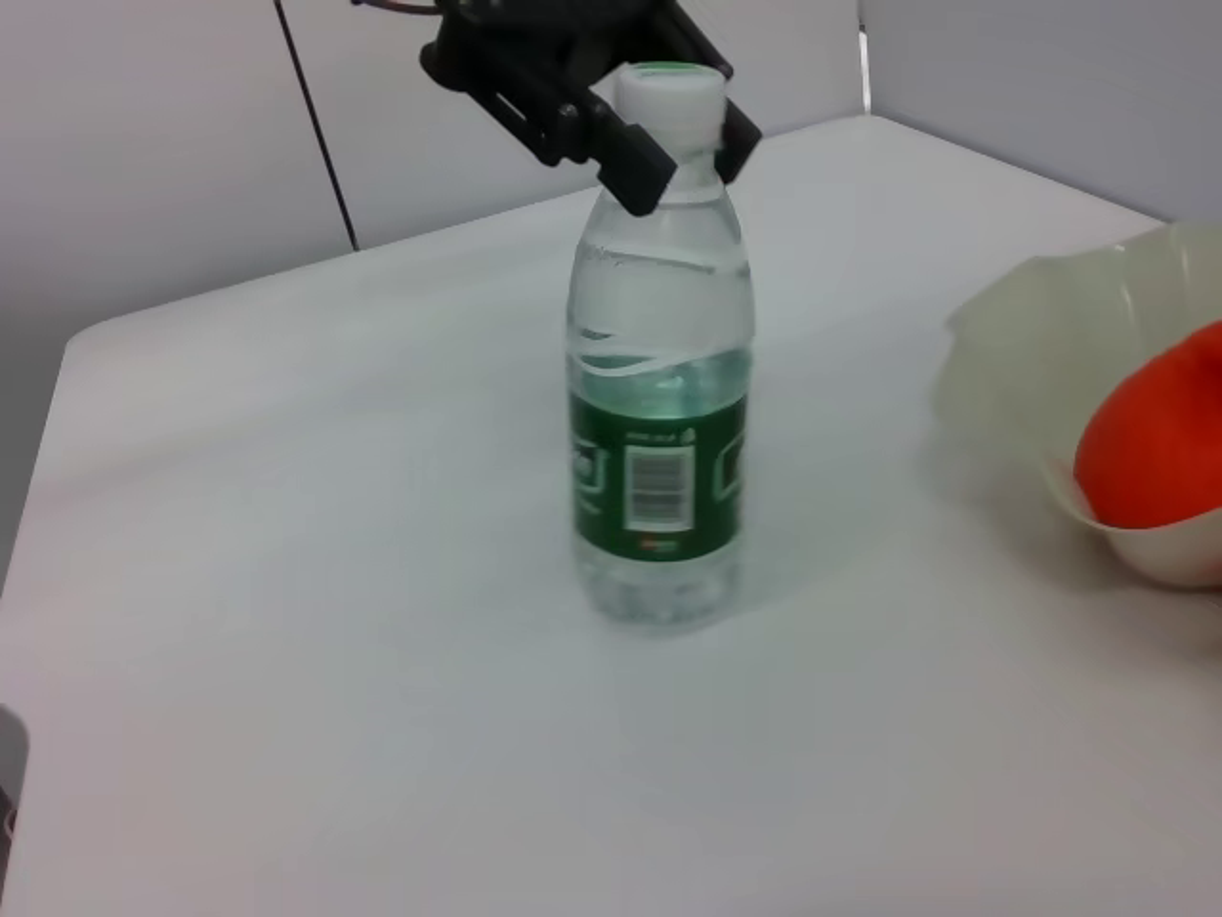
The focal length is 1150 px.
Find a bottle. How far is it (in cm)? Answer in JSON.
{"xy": [659, 295], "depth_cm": 34.0}
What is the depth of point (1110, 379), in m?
0.464
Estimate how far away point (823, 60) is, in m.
0.875
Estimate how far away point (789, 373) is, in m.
0.554
